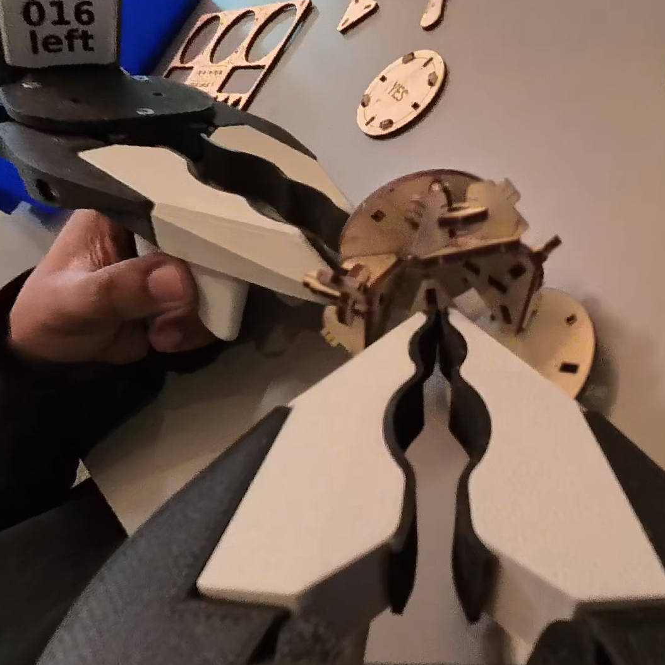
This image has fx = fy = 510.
Camera distance of point (46, 157)? Give it in inches. Return JSON.
Answer:
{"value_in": 7.3}
I want to know how far point (573, 655) is from the camera. Give it in inches. Return JSON.
Answer:
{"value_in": 2.0}
Need depth of point (468, 396) from the camera. Give it in inches. Return JSON.
Answer:
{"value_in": 3.8}
I need to know which is nearer the camera, point (600, 353) or point (221, 171). Return JSON.
Answer:
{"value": "point (600, 353)"}
